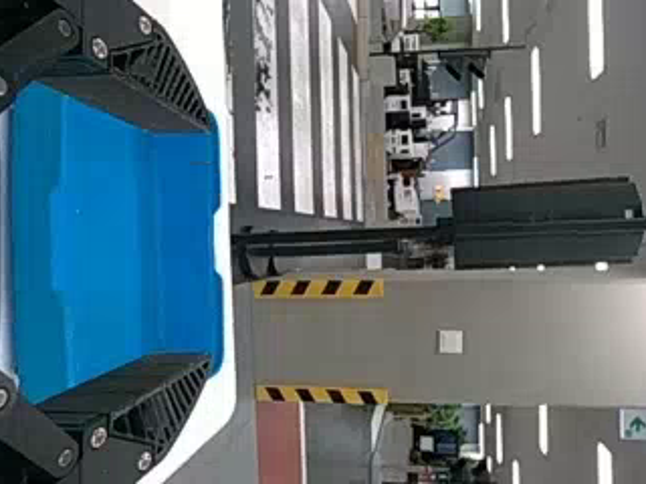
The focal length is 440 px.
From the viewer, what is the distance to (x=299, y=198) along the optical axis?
3668mm

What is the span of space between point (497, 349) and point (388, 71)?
5749mm

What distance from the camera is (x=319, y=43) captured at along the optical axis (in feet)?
14.437

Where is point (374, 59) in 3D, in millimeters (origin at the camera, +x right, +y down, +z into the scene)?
(833, -2927, 6937)

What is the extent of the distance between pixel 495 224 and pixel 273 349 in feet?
5.136

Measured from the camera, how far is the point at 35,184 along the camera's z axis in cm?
35.0

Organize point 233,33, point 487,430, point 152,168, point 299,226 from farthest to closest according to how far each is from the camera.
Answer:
1. point 487,430
2. point 299,226
3. point 233,33
4. point 152,168

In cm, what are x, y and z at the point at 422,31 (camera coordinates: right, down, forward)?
(211.2, -445.3, 901.9)

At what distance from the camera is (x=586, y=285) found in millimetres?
2214

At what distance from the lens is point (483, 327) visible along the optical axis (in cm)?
235.0

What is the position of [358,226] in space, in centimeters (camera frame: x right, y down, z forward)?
(52.4, -22.0, 632.7)

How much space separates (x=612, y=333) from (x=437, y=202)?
672.5cm

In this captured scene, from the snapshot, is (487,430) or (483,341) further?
(487,430)

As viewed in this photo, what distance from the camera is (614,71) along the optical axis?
3.663 metres

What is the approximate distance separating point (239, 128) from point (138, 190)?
2.150 m

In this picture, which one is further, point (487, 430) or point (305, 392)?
point (487, 430)

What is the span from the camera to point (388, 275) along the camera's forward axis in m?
2.722

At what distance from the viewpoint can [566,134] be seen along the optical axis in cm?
501.0

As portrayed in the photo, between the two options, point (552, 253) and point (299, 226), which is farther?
point (299, 226)

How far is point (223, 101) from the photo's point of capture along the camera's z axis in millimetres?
738

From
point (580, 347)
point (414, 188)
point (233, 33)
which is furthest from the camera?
point (414, 188)

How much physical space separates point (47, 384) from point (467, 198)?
162.2 cm

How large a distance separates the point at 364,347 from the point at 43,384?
226.9cm
